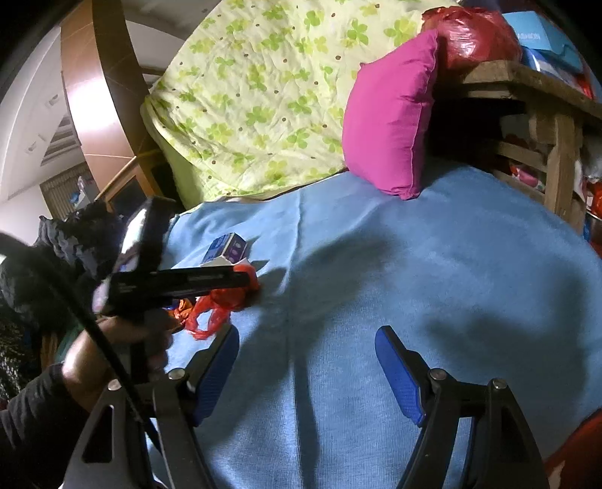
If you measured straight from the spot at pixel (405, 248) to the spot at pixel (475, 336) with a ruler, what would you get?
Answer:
Best guess: 16.2 centimetres.
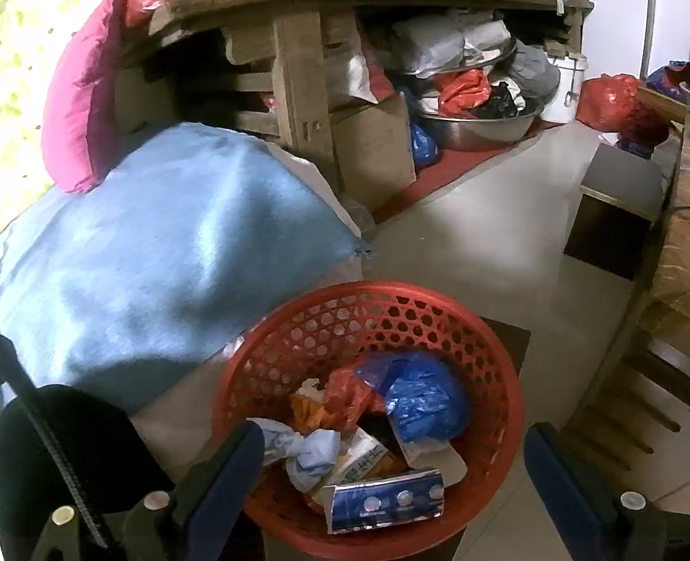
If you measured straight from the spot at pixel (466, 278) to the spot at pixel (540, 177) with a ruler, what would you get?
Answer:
Best guess: 59.1 centimetres.
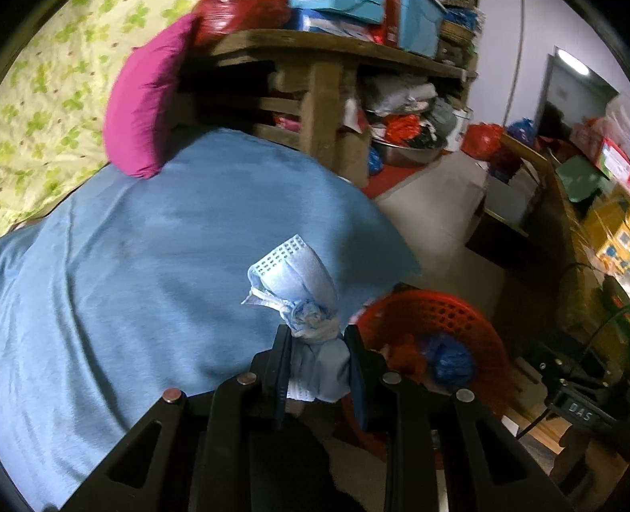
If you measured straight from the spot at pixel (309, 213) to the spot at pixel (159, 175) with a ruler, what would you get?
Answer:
Best guess: 34.3 centimetres.
